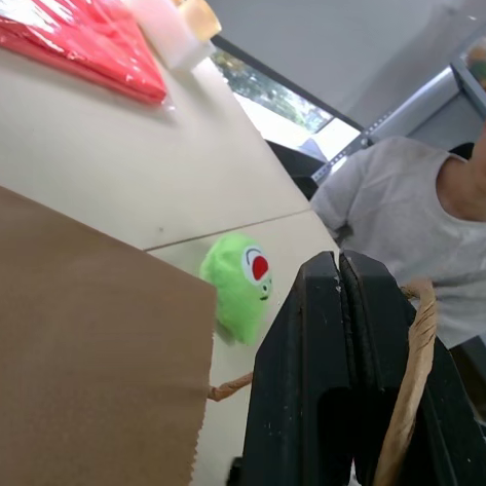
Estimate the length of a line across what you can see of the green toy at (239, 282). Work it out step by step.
Physical size ≈ 8.8 cm
Edges: (221, 237), (258, 329)
Apparent size = √((258 − 221)² + (329 − 237)²) = 99 px
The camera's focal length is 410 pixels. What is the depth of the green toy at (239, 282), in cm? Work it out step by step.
Depth = focal length × physical size / apparent size = 410 × 8.8 / 99 = 36.4 cm
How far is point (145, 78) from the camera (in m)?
0.443
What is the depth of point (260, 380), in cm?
6.4
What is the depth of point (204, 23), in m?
0.543
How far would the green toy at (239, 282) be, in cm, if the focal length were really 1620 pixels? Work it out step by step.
Depth = focal length × physical size / apparent size = 1620 × 8.8 / 99 = 144.0 cm
